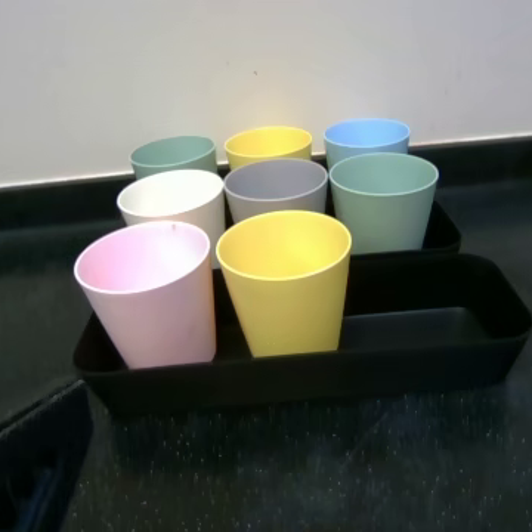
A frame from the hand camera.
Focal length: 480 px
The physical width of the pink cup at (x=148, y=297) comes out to 7 centimeters.
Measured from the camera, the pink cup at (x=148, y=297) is 25 centimeters away.
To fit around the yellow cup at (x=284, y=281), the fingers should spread 7 centimeters.
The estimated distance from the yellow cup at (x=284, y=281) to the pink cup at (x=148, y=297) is 7 centimeters.
